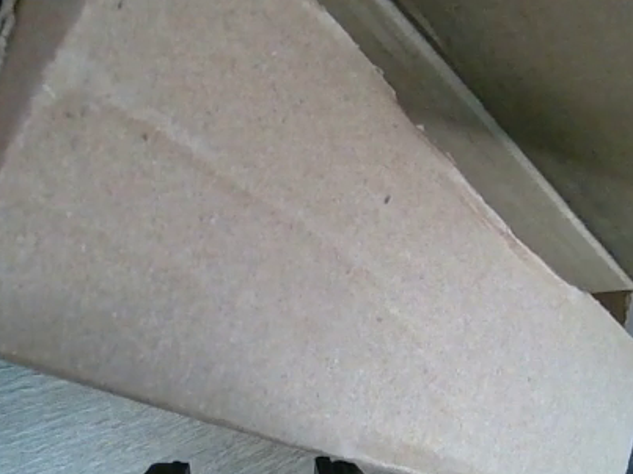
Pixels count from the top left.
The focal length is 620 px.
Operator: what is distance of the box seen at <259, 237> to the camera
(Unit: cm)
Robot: 7.0 cm
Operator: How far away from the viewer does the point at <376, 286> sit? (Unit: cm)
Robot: 8.6 cm
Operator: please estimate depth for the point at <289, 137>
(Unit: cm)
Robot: 7.3 cm
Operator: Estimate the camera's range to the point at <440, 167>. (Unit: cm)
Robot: 9.4 cm
